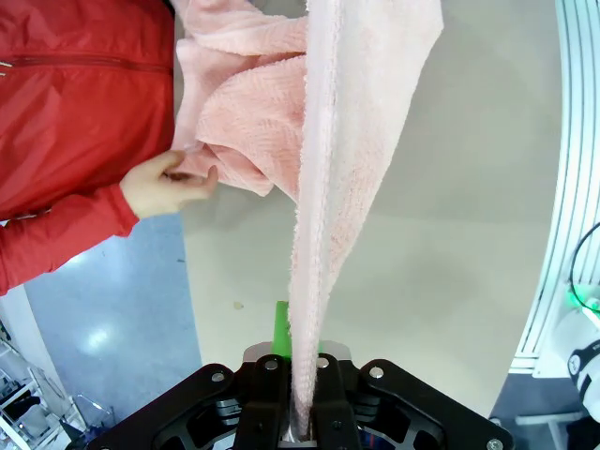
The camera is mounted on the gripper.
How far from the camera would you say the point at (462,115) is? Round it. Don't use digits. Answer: forty centimetres
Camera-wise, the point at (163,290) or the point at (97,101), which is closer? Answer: the point at (97,101)
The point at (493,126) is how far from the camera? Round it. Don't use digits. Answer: forty centimetres
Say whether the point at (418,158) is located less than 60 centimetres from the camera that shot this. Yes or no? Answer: yes
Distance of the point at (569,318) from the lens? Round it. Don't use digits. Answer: fifty-three centimetres
